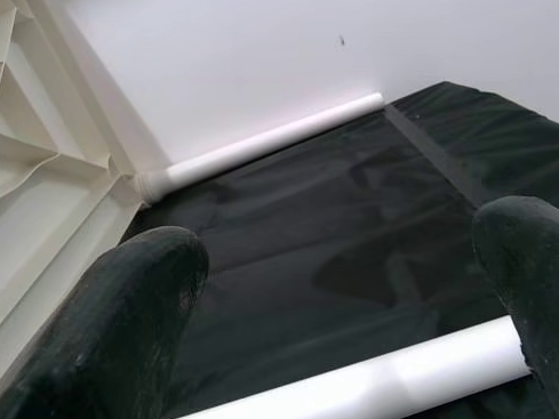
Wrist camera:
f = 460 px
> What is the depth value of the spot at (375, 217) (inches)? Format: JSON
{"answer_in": 18.4}
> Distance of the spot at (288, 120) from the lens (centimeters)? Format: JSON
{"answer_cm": 69.6}
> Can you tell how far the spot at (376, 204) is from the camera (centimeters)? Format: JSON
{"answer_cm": 49.9}
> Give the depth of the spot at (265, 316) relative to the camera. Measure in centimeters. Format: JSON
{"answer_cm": 36.7}
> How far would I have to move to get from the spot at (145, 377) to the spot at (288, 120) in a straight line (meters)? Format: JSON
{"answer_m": 0.645}
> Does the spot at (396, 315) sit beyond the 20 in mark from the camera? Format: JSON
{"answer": false}
